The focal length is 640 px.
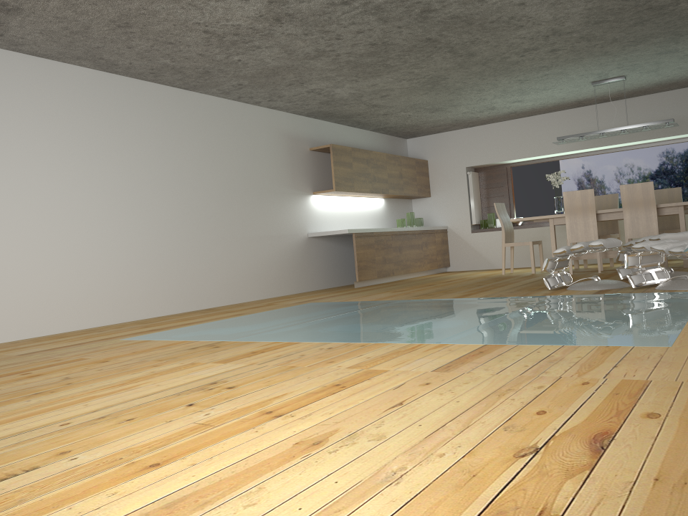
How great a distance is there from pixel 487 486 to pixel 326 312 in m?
4.21

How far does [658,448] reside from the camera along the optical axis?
150cm

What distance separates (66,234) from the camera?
5.70 meters

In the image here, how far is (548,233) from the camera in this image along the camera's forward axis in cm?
1025

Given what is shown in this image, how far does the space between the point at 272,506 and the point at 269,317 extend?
413 centimetres

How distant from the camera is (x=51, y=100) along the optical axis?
18.5ft

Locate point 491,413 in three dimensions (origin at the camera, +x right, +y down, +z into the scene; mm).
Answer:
(442, 465, 1913)

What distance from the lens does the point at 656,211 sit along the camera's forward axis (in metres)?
7.25

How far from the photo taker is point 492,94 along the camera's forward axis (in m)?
8.52

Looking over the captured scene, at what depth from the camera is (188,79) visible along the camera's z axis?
6.61m

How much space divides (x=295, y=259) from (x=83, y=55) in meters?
3.81

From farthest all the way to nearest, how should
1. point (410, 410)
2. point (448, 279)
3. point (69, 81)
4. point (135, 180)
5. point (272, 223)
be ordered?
1. point (448, 279)
2. point (272, 223)
3. point (135, 180)
4. point (69, 81)
5. point (410, 410)

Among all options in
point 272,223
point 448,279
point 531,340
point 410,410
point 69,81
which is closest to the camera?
point 410,410

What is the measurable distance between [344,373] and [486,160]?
863cm

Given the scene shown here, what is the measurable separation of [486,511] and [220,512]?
0.54 meters

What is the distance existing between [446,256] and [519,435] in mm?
9495

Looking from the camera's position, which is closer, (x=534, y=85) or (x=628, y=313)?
(x=628, y=313)

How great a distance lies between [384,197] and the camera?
34.6ft

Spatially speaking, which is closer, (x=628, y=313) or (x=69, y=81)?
(x=628, y=313)

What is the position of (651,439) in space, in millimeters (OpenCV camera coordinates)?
(751, 444, 1570)

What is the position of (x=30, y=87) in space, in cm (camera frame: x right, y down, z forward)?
(-273, -149, 548)

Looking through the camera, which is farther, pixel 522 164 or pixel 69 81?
pixel 522 164

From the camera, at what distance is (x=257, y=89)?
7.27 metres
